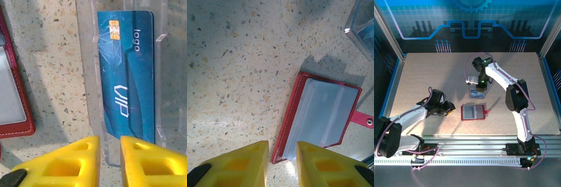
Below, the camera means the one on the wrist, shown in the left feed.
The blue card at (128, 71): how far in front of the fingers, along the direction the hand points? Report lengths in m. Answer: around 0.038 m
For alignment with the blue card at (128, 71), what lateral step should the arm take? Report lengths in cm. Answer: 1.0 cm right
